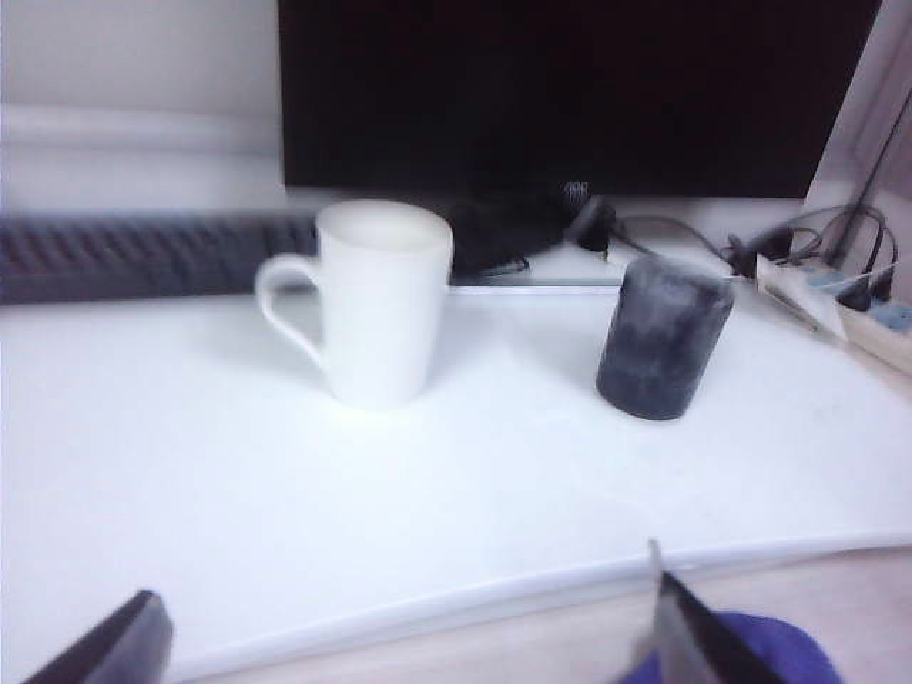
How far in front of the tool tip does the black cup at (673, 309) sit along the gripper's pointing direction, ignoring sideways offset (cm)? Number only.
32.4

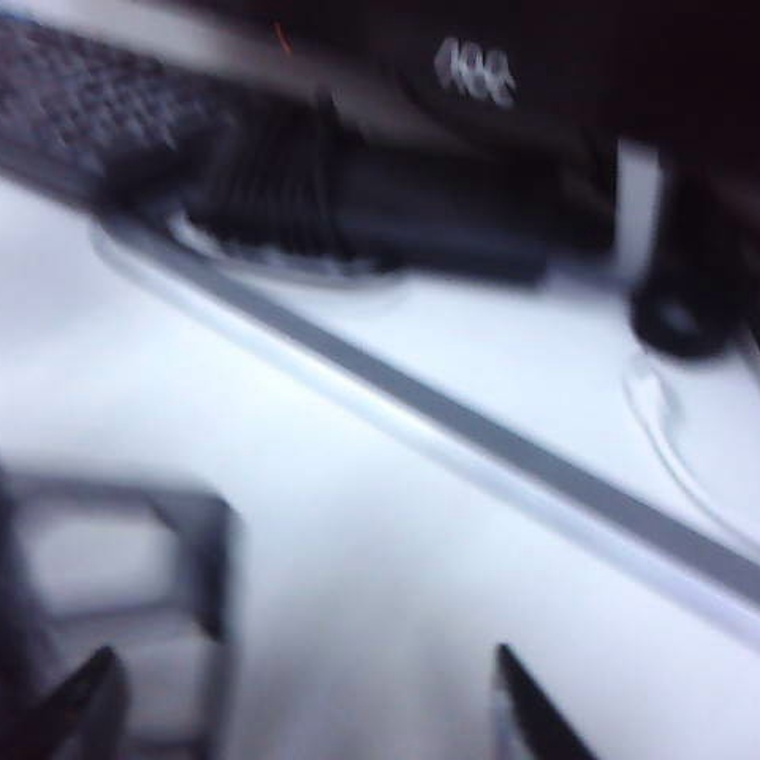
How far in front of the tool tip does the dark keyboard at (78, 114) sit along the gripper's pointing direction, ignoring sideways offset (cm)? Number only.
27.4

